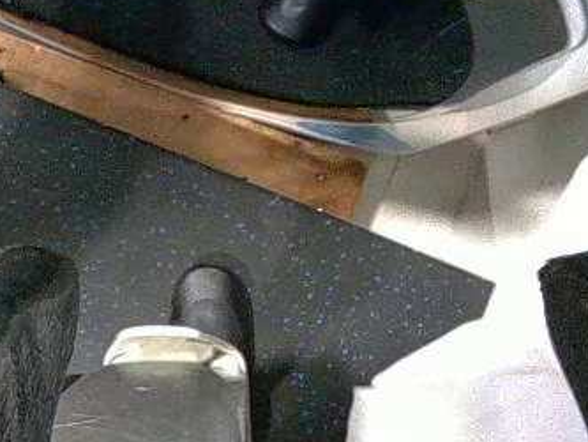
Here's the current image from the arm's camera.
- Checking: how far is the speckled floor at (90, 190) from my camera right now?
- 61.2 centimeters
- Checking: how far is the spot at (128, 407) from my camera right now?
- 19.5 centimeters
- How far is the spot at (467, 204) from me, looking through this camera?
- 80.3 centimeters
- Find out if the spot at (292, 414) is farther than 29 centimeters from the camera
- yes
